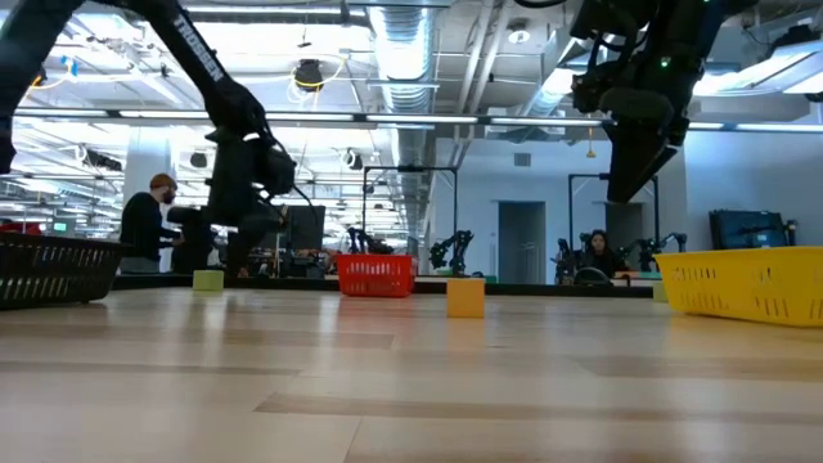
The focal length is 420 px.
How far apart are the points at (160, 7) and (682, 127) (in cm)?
65.6
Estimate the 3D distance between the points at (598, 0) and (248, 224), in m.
0.501
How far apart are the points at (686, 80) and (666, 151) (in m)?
0.081
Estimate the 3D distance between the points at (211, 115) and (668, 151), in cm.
62.4
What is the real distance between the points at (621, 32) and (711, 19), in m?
0.073
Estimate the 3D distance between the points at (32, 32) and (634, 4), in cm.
59.9
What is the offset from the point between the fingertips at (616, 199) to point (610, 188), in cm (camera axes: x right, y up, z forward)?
-2.0, 1.0, -2.7
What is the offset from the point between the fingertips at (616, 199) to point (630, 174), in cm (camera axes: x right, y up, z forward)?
-0.8, 2.2, -4.4
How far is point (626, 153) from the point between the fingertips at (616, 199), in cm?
6.1
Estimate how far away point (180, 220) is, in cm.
64.8
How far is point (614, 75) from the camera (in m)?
0.414
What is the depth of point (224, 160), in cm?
63.5
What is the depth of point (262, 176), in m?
0.696
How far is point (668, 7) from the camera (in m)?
0.393
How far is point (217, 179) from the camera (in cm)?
63.4
